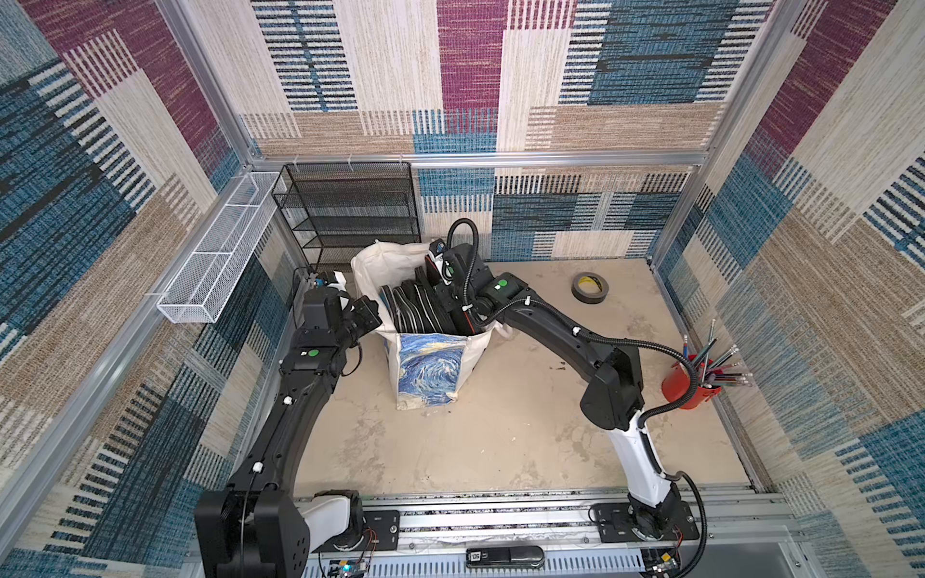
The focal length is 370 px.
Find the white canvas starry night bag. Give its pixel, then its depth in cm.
(426, 371), 81.6 cm
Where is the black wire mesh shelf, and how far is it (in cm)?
(336, 210), 110.2 cm
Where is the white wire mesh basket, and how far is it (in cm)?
(199, 292), 71.5 cm
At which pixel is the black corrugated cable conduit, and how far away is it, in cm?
(451, 238), 74.4 cm
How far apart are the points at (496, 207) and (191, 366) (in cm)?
85.5
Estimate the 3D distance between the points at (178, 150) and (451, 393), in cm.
77.9
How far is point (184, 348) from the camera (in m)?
0.734
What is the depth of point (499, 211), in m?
1.115
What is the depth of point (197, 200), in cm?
77.9
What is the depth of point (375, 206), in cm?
109.8
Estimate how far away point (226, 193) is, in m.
0.856
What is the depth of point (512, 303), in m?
0.606
